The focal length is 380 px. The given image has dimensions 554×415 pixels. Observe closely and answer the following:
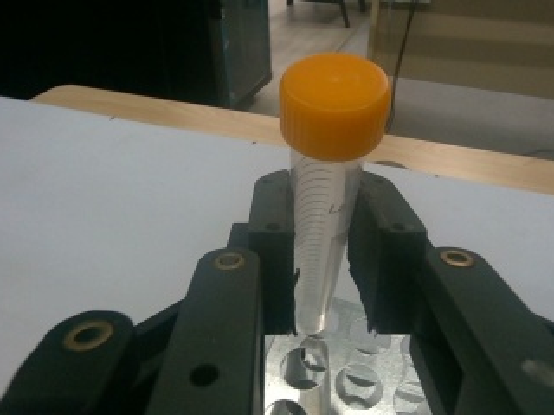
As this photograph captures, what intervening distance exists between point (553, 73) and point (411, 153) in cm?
118.0

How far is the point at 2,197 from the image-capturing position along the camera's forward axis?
0.373 metres

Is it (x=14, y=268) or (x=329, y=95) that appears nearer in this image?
(x=329, y=95)

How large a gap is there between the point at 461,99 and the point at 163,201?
2.116 metres

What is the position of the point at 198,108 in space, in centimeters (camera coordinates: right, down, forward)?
(-11.4, -14.5, 55.4)

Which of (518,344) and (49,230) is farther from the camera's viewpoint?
(49,230)

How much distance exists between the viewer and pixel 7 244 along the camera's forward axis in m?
0.324

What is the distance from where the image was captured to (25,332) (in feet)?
0.848

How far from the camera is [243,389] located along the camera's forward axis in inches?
1.84

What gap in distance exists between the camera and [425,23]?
1.258 meters

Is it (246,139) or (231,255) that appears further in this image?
(246,139)

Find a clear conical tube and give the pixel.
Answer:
[319,234]

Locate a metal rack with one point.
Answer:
(343,376)

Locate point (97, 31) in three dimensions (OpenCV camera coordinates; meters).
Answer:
(-0.563, -0.555, 1.205)

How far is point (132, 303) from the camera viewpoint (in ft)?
0.894

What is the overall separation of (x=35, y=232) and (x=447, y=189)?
1.238ft

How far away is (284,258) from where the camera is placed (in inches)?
3.08

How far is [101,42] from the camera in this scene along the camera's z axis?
48.18 inches
